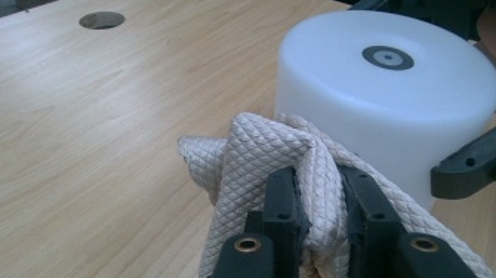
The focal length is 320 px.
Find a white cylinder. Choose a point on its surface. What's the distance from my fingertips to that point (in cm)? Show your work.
Where the fingertips would meet: at (312, 197), depth ~ 11.4 cm
White cylinder: at (385, 80), depth ~ 9.4 cm
Forward = object depth - fingertip depth = 9.4 - 11.4 = -2.0 cm
Right of the fingertips ~ 2.0 cm
Down from the fingertips ~ -3.6 cm
Straight-line distance = sqrt(forward**2 + right**2 + down**2) = sqrt((-2.0)**2 + 2.0**2 + (-3.6)**2) = 4.6 cm
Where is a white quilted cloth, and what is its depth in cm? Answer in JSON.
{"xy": [267, 145], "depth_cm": 9.4}
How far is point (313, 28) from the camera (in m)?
0.12
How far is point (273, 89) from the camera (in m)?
0.31
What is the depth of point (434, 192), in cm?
10.1
